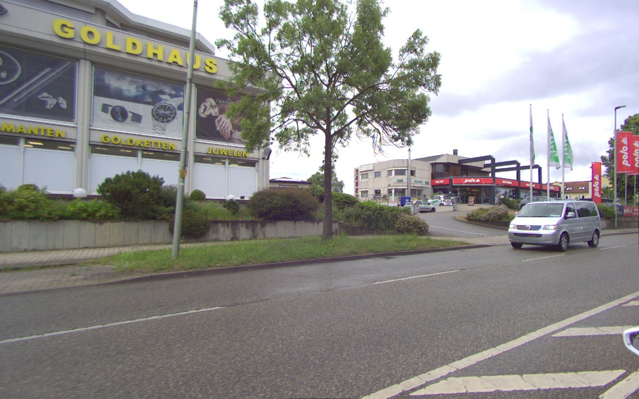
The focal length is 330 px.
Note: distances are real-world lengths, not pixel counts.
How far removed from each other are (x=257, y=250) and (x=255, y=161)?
13973mm

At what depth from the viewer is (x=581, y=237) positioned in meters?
13.6

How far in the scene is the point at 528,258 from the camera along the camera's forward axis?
10.1 m

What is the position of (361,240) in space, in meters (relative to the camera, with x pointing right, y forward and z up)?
(1.53, 12.74, -1.45)

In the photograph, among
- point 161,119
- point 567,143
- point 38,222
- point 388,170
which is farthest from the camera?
point 388,170

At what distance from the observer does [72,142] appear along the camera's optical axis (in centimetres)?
1739

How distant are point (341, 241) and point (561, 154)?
23876mm

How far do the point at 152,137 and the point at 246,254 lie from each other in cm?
1354

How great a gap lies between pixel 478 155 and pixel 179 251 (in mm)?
49899

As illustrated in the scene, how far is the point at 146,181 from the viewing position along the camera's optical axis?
559 inches

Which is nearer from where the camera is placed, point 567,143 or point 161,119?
point 161,119

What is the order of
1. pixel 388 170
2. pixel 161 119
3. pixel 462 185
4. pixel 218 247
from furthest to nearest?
pixel 388 170, pixel 462 185, pixel 161 119, pixel 218 247

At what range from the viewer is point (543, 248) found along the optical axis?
12826 millimetres

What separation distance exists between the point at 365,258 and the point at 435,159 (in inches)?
1765

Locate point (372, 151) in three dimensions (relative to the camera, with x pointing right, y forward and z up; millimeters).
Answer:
(2143, 13827, 2053)

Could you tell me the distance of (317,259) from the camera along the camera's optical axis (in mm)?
9976

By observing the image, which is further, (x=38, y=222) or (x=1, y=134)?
(x=1, y=134)

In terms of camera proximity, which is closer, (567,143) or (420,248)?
(420,248)

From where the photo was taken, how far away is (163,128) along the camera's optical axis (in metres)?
19.7

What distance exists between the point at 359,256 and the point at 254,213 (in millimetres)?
8117

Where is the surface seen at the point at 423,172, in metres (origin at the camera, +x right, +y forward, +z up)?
(16.05, 51.64, 4.48)

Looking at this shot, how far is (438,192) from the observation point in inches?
1675

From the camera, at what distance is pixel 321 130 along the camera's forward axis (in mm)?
12010
